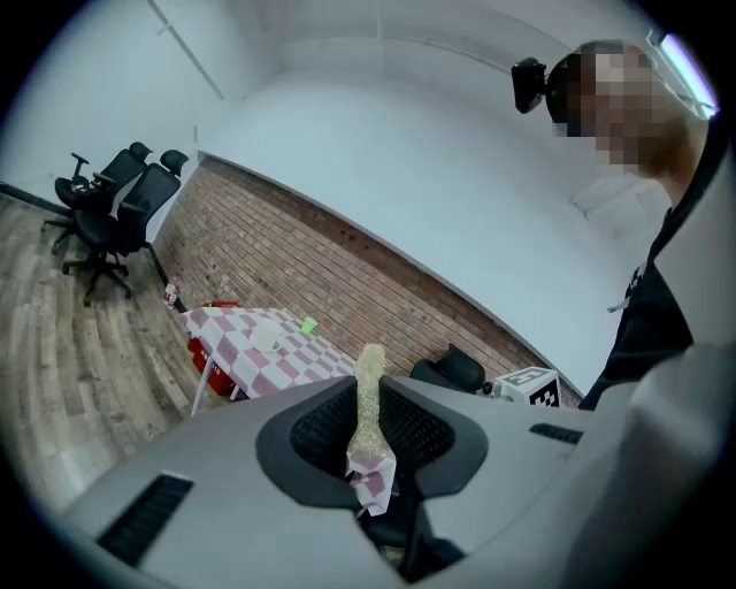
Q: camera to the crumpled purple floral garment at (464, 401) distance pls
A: The camera can't see the crumpled purple floral garment from here.
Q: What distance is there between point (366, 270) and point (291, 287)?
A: about 0.503 m
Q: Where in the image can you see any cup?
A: (267, 336)
